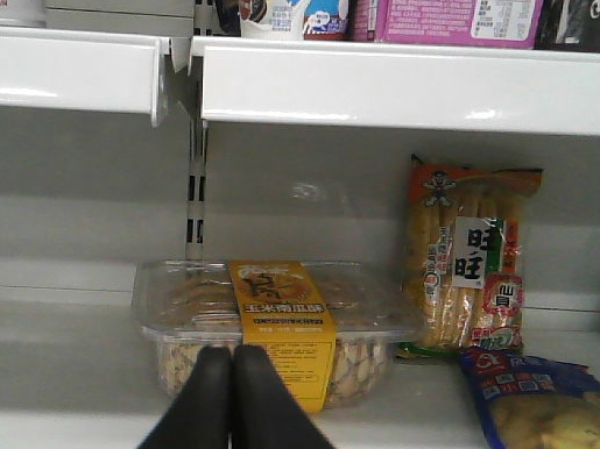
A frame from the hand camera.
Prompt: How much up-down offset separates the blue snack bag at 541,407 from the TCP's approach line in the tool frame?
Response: 208 millimetres down

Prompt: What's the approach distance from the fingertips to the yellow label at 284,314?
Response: 302 millimetres

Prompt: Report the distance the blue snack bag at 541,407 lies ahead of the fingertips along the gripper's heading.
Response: 270 millimetres

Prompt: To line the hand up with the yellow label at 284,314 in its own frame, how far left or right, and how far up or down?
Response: 43 millimetres right, 144 millimetres down

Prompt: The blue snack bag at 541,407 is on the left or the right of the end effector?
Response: right

